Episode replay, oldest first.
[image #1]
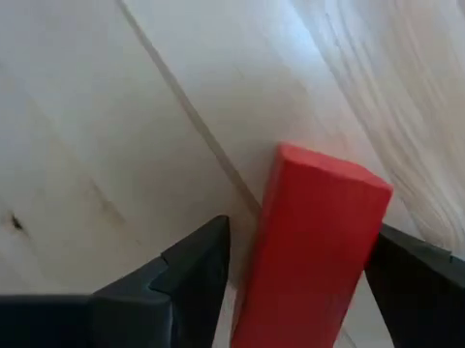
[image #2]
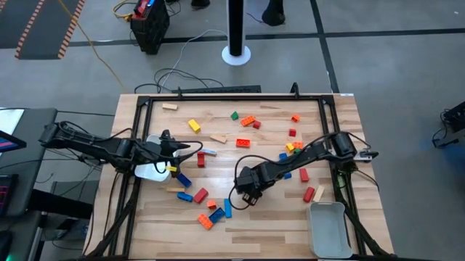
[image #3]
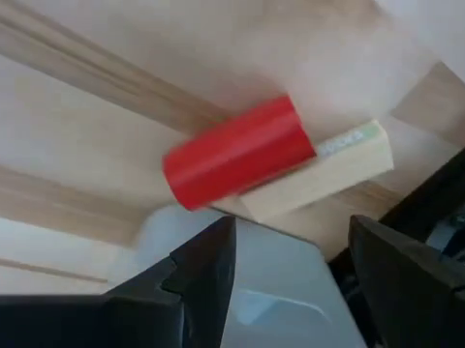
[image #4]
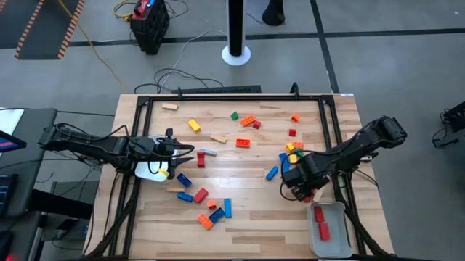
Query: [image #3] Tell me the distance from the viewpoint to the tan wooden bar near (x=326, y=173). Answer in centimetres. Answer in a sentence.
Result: I'd estimate 15.4 cm.
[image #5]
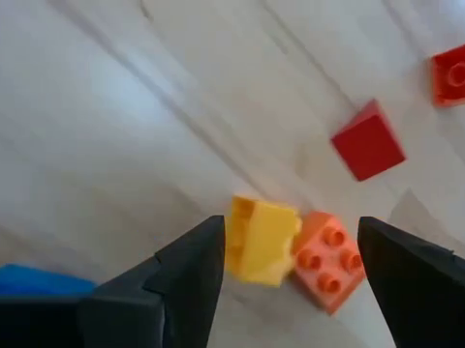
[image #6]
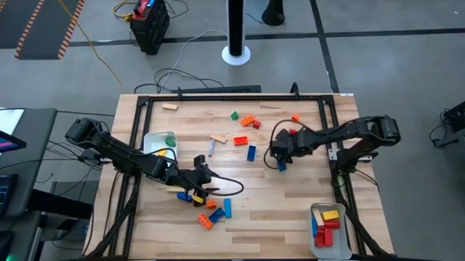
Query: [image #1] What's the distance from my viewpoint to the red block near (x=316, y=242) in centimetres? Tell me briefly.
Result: Maybe 7.8 cm.
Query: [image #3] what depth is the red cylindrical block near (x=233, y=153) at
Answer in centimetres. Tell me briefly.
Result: Roughly 12.8 cm from the viewpoint.
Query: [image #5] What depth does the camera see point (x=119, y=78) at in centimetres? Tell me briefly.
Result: 13.7 cm.
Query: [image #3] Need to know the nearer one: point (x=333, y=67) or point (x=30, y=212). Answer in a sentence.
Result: Point (x=333, y=67) sits closer.
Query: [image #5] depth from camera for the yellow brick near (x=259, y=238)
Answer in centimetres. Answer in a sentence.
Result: It's about 12.1 cm away.
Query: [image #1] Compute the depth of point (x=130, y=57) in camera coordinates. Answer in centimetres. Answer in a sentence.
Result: Its depth is about 9.8 cm.
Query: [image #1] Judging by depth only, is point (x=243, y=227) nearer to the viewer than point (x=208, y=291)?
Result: nope
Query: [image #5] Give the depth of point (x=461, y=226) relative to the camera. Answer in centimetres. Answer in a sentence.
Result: It's 19.5 cm away.
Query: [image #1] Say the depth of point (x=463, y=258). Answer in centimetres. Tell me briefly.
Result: Roughly 10.5 cm from the viewpoint.
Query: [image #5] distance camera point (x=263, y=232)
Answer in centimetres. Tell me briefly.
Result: Depth: 12.1 cm.
